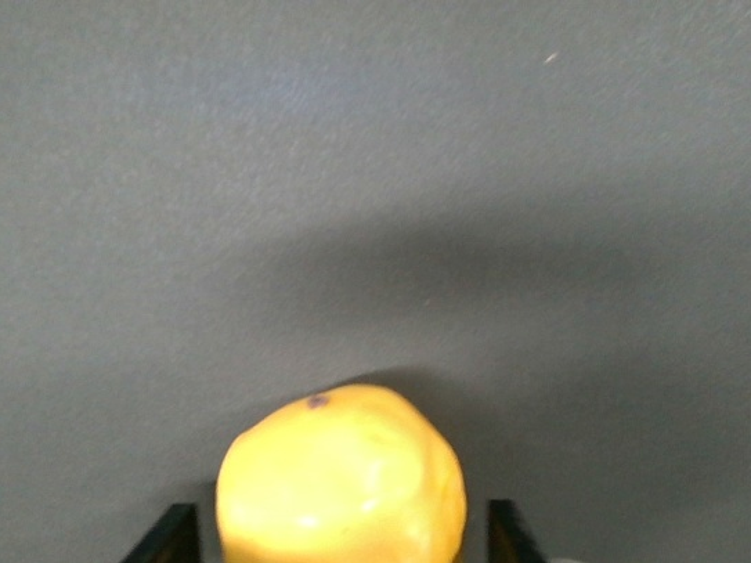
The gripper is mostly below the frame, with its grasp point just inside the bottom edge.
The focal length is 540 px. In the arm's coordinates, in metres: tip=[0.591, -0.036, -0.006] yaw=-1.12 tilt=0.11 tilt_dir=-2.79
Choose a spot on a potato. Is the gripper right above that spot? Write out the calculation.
Potato: pixel (343, 533)
Going straight down, the gripper lands at: (345, 540)
Error right in the picture ~ 0.004 m
Error up in the picture ~ 0.034 m
Picture right, in the arm's axes = (cos(yaw), sin(yaw)) = (cos(-1.12), sin(-1.12)) = (0.436, -0.900)
Picture up, in the arm's axes = (-sin(yaw), cos(yaw)) = (0.900, 0.436)
Move = error right * picture right + error up * picture up = 0.004 * (0.436, -0.900) + 0.034 * (0.900, 0.436) = (0.032, 0.011) m
Goal = tip + move = (0.591, -0.036) + (0.032, 0.011) = (0.623, -0.025) m
Distance to move = sqrt(0.032**2 + 0.011**2) = 0.034 m
Lined up (within 0.02 m)? 0.034 >= 0.02, so no
